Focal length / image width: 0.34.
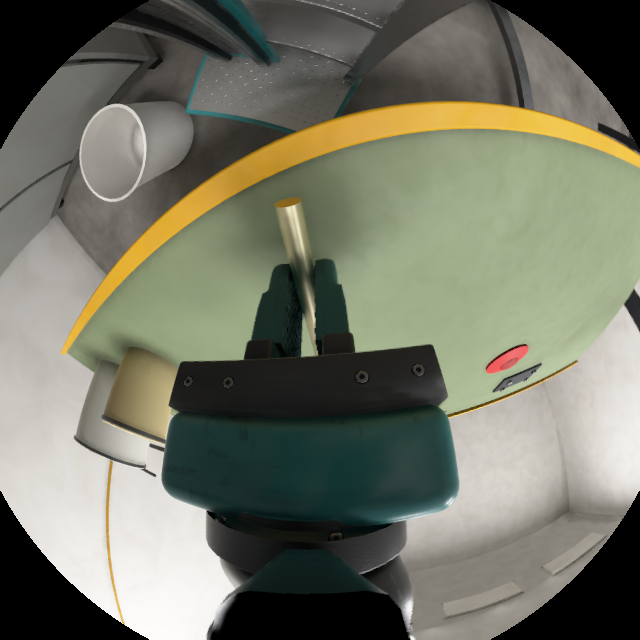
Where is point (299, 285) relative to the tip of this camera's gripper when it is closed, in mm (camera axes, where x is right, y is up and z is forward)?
(-4, -2, -15)

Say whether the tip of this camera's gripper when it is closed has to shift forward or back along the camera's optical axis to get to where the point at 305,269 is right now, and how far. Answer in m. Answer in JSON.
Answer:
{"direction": "back", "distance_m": 0.023}

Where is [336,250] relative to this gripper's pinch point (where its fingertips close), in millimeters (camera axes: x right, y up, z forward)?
(18, 28, 18)

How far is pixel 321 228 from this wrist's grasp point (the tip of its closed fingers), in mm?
40

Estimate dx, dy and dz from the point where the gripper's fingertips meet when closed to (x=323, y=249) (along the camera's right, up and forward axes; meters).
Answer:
(0.009, 0.029, 0.017)

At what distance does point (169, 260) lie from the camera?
5.69 inches

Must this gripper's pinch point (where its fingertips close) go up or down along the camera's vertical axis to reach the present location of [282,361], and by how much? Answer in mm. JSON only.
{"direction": "down", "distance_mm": 34}

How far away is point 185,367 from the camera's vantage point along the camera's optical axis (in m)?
0.072

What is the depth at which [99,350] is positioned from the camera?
27.2 cm

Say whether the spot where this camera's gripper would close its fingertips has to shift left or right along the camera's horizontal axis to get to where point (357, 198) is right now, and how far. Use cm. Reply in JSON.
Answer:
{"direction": "right", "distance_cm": 3.0}

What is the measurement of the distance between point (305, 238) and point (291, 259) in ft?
0.043

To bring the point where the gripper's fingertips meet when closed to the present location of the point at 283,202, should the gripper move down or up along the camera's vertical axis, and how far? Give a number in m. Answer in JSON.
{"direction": "up", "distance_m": 0.031}

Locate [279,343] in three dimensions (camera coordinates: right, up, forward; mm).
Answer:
(-16, -9, 83)

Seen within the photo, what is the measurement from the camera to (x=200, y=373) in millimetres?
69

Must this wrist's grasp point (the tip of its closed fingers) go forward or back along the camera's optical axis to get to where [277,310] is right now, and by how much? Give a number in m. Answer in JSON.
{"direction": "back", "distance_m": 0.036}

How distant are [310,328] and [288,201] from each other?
8.3cm

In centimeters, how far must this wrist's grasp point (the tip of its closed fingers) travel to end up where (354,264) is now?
4.7

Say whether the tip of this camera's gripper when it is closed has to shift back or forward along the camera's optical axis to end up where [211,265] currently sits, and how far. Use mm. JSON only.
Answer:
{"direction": "forward", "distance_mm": 23}

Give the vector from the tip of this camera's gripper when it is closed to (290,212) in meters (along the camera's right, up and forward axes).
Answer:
(-0.005, 0.024, -0.047)
